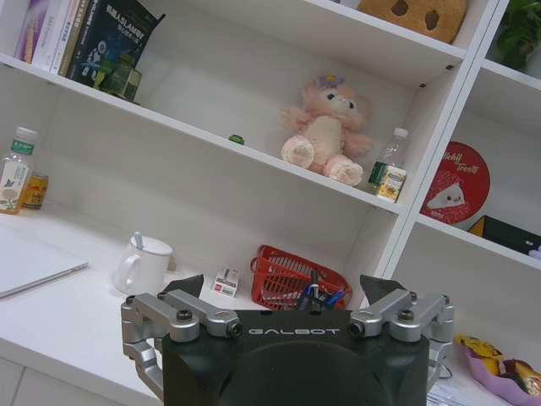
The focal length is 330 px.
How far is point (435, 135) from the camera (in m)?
0.693
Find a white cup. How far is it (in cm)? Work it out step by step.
Location: (138, 275)
Edges: (121, 260), (163, 274)
Size in pixels = √((163 - 121)² + (274 - 260)²) = 44 px
Real size ≈ 8.5 cm
Depth = focal length · real size / size in pixels = 330 · 8.5 / 44 = 63.8 cm
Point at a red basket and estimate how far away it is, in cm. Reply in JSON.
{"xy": [282, 274], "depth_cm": 77.8}
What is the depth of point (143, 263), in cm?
61.8
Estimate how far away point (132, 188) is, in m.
0.972
